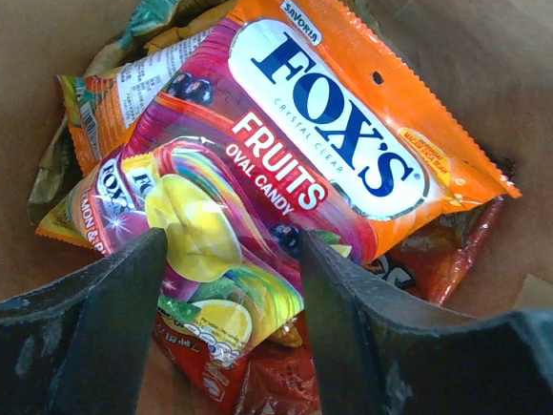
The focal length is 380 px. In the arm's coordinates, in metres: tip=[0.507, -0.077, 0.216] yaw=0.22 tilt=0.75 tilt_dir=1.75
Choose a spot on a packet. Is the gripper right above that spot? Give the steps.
Packet: at (234, 162)
Going straight down, the gripper lands at: (249, 237)
Offset right in the picture ≈ -0.007 m
Offset up in the picture ≈ 0.030 m
Picture right, in the arm's axes = (cos(yaw), sin(yaw)) = (cos(0.22), sin(0.22)) = (0.976, 0.218)
Picture up, in the arm's axes = (-sin(yaw), cos(yaw)) = (-0.218, 0.976)
Move = offset right × picture right + offset up × picture up = -0.007 × (0.976, 0.218) + 0.030 × (-0.218, 0.976) = (-0.013, 0.028) m
New position = tip + move = (0.507, -0.077) + (-0.013, 0.028) = (0.494, -0.049) m
Distance to move = √((-0.013)² + 0.028²) = 0.031 m
Lined up (within 0.02 m)? 0.031 ≥ 0.02, so no
